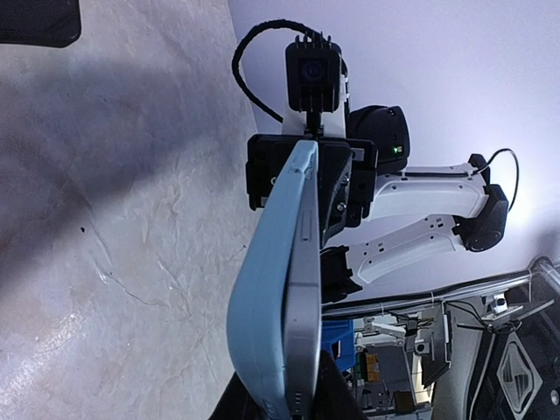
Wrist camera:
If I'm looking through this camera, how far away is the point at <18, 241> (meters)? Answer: 0.11 m
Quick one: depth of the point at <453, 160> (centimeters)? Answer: 63 cm
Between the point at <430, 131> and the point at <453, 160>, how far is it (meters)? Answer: 0.09 m
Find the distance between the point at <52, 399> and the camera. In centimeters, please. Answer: 11 cm
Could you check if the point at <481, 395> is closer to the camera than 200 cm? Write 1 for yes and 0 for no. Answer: 0
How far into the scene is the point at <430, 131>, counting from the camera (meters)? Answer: 0.62 m
